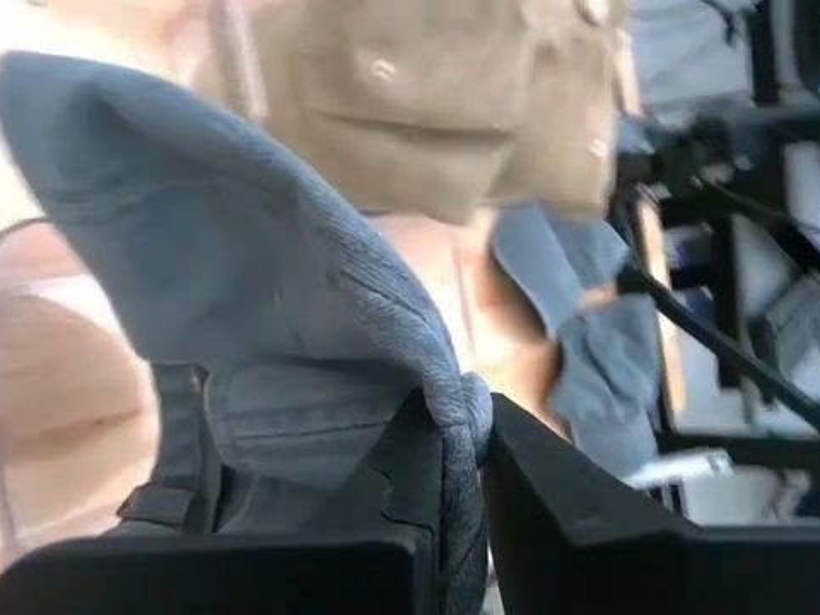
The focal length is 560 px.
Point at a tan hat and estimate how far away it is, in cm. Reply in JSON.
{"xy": [441, 96], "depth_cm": 27.0}
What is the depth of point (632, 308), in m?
0.652
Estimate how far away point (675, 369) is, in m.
0.805
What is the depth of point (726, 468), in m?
0.667
